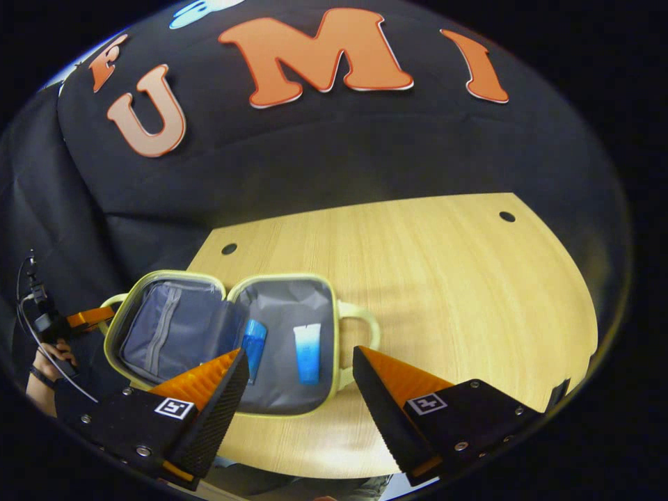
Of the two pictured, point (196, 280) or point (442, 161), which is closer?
point (196, 280)

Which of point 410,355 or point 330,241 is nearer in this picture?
point 410,355

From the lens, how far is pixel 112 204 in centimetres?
50.8

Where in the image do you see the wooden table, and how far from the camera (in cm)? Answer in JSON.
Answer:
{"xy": [438, 278], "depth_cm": 43.6}

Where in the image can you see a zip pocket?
[164,330]

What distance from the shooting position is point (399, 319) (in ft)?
1.25

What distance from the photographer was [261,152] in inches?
19.50

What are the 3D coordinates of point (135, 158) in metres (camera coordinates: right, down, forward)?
(-0.570, -0.329, 0.414)

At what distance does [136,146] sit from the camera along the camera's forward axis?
1.257 feet

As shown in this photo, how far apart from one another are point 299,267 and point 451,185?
527mm

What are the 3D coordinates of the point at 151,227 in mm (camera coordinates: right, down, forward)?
(-660, -107, 617)

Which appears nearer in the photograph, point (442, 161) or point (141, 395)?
point (141, 395)

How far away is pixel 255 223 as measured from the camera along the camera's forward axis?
729 mm

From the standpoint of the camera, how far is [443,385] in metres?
0.09

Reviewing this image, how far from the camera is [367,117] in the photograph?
0.43 metres

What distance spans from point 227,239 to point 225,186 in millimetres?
218

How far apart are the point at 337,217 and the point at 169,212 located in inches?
22.42

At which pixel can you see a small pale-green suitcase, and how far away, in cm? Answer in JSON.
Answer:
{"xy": [278, 282], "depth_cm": 42.6}

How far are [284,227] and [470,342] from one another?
0.60 meters

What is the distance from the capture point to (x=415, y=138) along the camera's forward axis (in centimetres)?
47.8
